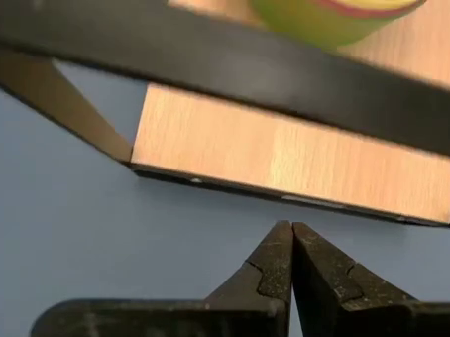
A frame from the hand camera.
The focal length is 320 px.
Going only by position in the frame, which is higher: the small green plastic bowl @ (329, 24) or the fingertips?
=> The small green plastic bowl @ (329, 24)
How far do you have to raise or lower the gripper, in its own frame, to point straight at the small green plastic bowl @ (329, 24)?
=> Up 7.5 cm
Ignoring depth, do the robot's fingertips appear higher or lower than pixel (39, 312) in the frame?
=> Higher
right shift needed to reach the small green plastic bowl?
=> Yes
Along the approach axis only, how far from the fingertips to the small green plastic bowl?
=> 9.6 cm
